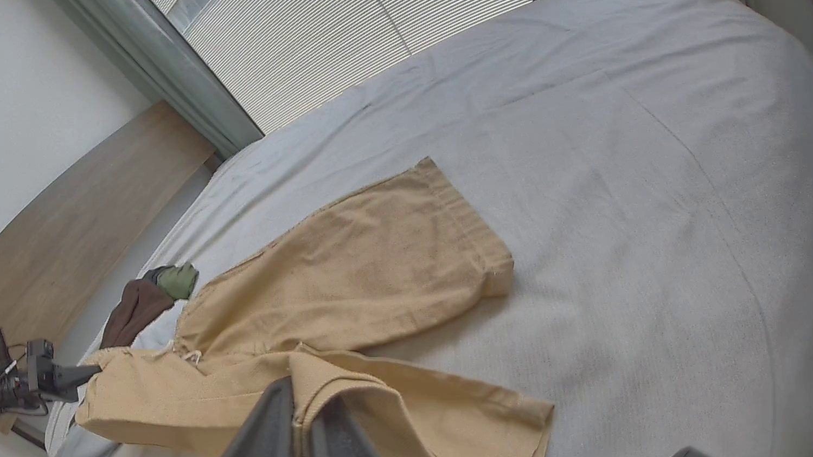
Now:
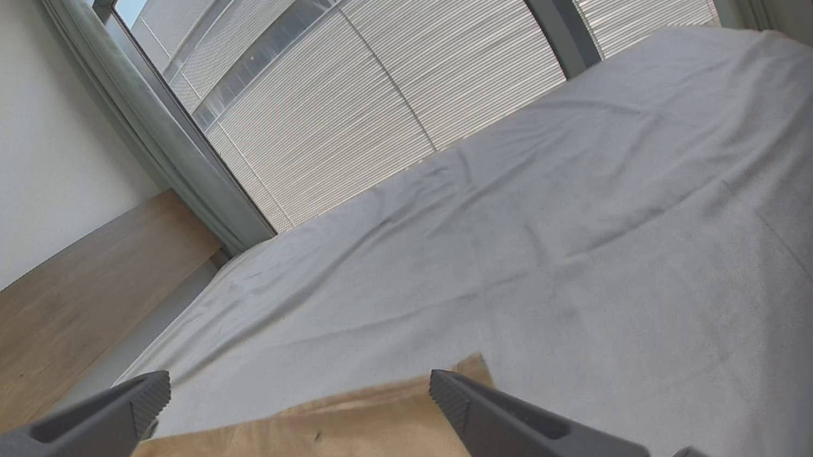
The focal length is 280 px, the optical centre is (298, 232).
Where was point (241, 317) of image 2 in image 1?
[253, 190]
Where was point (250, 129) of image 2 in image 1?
[238, 38]
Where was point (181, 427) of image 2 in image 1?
[224, 266]
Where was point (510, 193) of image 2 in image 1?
[459, 80]
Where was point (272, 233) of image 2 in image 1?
[260, 132]
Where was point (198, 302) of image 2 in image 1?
[203, 197]
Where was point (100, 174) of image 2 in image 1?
[94, 93]
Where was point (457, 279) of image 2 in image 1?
[418, 129]
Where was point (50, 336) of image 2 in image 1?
[74, 243]
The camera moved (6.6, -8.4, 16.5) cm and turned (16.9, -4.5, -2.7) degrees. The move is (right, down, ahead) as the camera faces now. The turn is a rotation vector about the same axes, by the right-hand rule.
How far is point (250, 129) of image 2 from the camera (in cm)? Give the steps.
In image 1: (238, 38)
Lens distortion: too large to triangulate
Depth by eye ≈ 116.8 cm
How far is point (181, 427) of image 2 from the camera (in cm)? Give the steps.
In image 1: (224, 266)
Lens distortion: too large to triangulate
Depth by eye ≈ 35.8 cm
